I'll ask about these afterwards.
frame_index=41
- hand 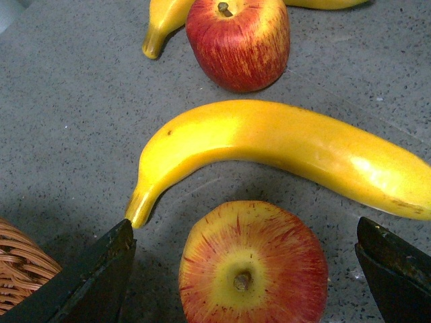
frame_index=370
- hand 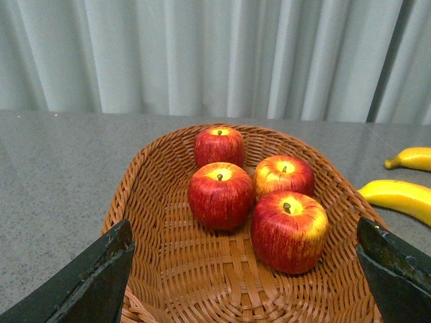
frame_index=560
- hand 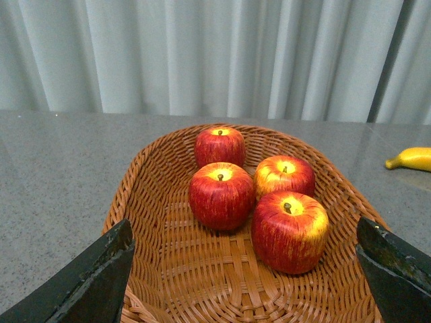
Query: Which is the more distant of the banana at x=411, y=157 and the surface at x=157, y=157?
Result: The banana at x=411, y=157
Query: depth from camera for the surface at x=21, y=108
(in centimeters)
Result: 67.9 cm
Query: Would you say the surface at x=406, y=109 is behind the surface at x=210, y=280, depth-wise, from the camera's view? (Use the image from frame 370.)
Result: Yes
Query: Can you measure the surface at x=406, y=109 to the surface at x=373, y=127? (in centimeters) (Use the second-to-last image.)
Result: 11.0 cm
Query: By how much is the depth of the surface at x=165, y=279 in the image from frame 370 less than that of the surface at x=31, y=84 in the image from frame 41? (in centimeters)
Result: 5.2 cm
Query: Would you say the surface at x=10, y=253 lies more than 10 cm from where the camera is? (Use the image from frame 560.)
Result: Yes
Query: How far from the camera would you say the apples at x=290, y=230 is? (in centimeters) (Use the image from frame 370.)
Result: 21.7 cm
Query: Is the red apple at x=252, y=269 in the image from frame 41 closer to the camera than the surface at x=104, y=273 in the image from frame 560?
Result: No
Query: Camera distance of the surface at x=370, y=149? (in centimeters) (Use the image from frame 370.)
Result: 51.8 cm
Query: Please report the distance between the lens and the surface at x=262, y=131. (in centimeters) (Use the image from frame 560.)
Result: 40.7 cm
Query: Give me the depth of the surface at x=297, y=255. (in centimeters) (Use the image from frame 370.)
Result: 22.1 cm
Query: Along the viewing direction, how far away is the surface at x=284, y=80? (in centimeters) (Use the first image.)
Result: 20.9 cm
